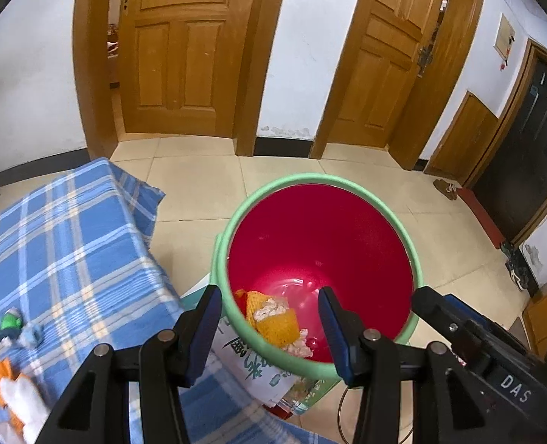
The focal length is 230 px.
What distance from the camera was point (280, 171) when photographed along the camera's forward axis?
4.183 ft

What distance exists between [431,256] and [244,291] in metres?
1.122

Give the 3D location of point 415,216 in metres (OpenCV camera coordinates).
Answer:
(0.884, -0.041, 1.262)

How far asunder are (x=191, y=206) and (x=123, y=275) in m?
0.856

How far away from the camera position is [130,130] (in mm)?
1286

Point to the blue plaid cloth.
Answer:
(59, 245)

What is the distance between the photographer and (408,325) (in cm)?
19.4

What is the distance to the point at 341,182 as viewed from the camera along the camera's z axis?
0.304 m

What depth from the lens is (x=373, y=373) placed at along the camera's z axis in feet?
0.180

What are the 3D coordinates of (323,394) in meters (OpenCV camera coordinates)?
(0.098, 0.334, 0.353)

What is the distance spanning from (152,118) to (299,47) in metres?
0.994

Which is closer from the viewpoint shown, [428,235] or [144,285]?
[144,285]

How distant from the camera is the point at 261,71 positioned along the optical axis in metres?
0.948

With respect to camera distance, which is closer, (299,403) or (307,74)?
(299,403)

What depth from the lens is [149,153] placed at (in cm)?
119.3

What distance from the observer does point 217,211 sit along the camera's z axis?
3.264 feet

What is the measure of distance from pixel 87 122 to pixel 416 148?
2.225 meters

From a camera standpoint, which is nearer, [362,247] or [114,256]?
[114,256]
